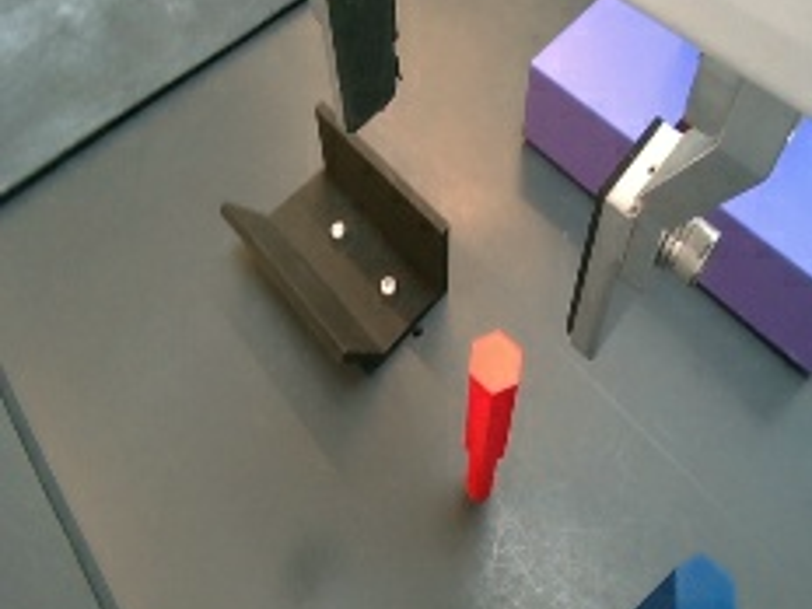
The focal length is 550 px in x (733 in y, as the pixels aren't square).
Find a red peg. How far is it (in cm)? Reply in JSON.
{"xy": [495, 362], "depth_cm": 22.5}
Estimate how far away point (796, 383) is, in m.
0.33
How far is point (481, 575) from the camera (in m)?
0.28
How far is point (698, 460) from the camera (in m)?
0.31
